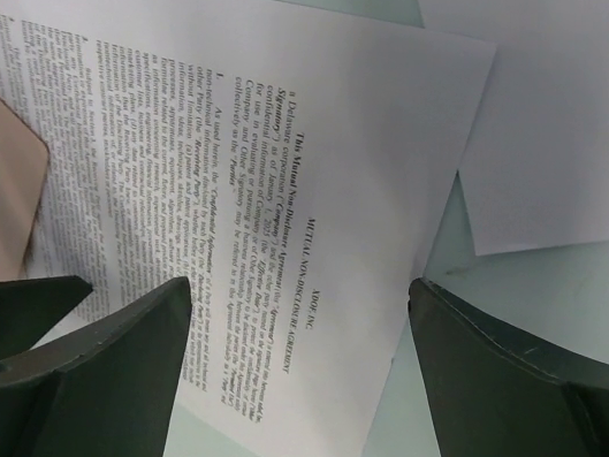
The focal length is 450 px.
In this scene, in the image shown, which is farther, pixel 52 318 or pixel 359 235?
pixel 52 318

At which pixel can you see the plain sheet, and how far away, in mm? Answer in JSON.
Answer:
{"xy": [552, 96], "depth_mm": 113}

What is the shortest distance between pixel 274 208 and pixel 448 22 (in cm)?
8.4

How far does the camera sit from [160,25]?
0.538ft

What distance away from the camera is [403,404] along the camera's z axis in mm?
173

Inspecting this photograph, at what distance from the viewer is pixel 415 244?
14.6cm

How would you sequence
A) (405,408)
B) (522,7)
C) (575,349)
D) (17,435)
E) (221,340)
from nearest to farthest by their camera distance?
(17,435) → (522,7) → (575,349) → (405,408) → (221,340)

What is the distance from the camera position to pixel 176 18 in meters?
0.159

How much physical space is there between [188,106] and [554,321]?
145 millimetres

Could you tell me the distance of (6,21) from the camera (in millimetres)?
206

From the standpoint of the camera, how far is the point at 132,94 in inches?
7.20

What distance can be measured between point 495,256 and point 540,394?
7.1cm

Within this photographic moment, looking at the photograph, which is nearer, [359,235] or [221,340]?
[359,235]

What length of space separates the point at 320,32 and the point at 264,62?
0.023 metres

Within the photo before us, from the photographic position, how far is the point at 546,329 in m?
0.135

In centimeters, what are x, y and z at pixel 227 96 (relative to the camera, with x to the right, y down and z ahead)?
(-2.7, -4.8, 16.0)

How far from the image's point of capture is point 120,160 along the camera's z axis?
0.201 meters

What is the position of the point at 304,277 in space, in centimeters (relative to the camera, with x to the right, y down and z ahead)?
(0.0, 1.8, 17.3)
